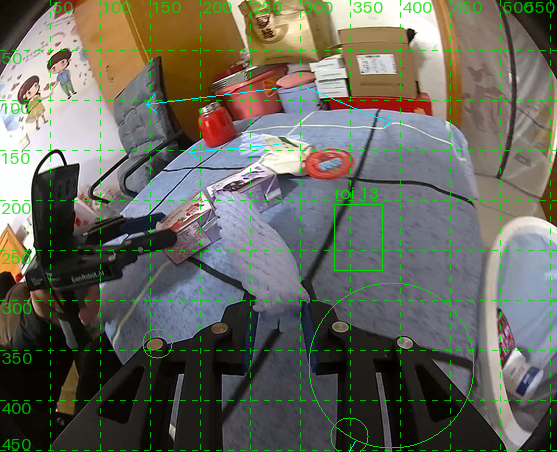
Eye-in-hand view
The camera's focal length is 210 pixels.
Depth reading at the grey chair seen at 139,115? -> Around 53.1 cm.
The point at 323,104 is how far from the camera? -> Around 74.6 cm.
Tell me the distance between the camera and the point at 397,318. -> Around 11.6 cm.
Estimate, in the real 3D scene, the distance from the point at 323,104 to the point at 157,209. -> Around 75.4 cm.
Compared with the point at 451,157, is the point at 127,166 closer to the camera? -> No.
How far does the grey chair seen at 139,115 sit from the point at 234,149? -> Around 46.2 cm.
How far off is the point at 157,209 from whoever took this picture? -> Around 33.3 cm.
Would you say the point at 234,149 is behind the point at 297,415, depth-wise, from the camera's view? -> Yes.
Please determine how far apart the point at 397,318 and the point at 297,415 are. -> Around 8.7 cm.
